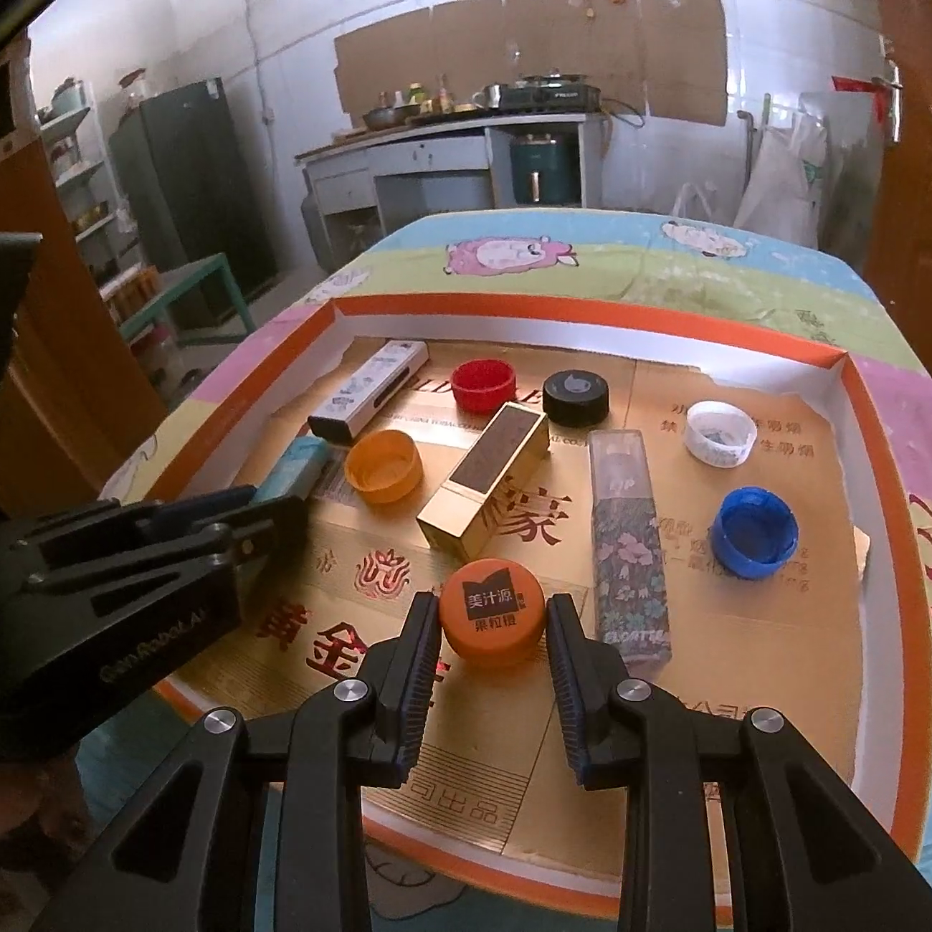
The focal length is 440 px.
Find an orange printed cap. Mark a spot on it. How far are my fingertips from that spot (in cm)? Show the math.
Where the fingertips would meet: at (500, 613), depth ≈ 12.9 cm
Orange printed cap: at (492, 621), depth ≈ 11.4 cm
Forward = object depth - fingertip depth = 11.4 - 12.9 = -1.5 cm
Right of the fingertips ≈ -0.2 cm
Down from the fingertips ≈ -0.2 cm
Straight-line distance = √(forward² + right² + down²) = √((-1.5)² + (-0.2)² + (-0.2)²) = 1.5 cm
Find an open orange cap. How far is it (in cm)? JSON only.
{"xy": [385, 464], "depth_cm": 17.4}
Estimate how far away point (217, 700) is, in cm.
12.4
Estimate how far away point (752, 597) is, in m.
0.126
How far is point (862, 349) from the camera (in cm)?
22.2
